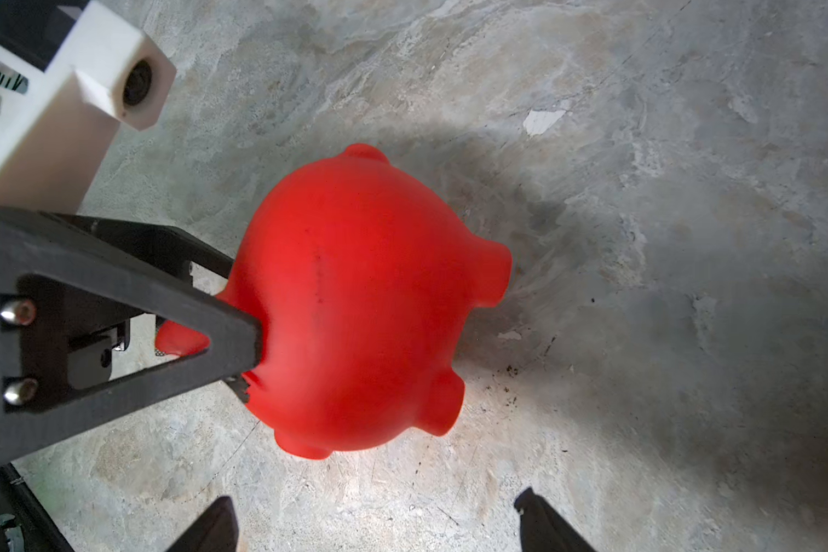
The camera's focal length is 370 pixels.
### pointing at the red piggy bank at pixel (361, 277): required horizontal and vertical move
[millimeters] Positive means right and up.
(-3, 42)

### Approach-axis distance from fingertips to the red piggy bank at pixel (361, 277), please. [millimeters]
50

